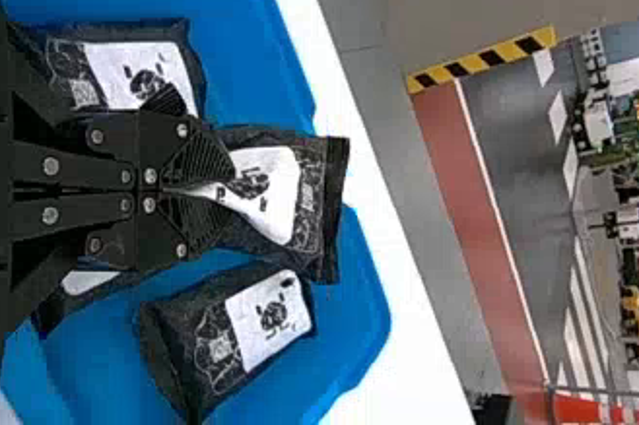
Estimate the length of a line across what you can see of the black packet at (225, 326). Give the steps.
Actual span: about 7.7 cm
Opposite edges: (195, 287), (260, 371)
Span in pixels = sqrt((260 - 195)^2 + (371 - 287)^2) = 106 px
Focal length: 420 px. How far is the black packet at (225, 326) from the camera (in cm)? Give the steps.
Distance from the camera = focal length * actual span / span in pixels = 420 * 7.7 / 106 = 30.5 cm
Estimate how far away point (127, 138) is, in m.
0.140
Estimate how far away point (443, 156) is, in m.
2.721
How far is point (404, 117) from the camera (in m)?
2.330
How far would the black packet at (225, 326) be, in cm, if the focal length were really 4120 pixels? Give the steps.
Distance from the camera = focal length * actual span / span in pixels = 4120 * 7.7 / 106 = 299.3 cm
